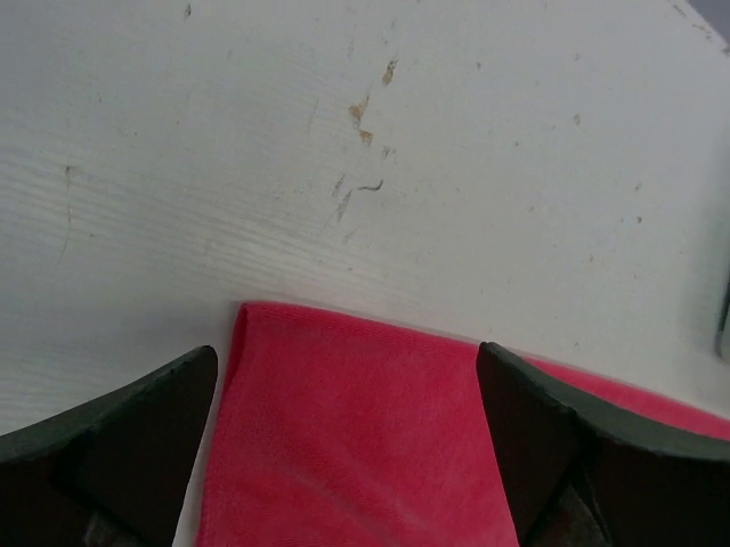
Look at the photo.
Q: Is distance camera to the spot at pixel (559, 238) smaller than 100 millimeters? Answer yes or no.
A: no
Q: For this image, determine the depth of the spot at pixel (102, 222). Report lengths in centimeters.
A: Approximately 19 centimeters.
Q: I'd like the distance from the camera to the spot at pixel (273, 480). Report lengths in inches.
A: That's 9 inches.
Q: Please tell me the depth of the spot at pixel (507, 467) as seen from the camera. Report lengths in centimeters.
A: Approximately 12 centimeters.
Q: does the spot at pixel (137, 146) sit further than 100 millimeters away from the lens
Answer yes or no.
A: yes
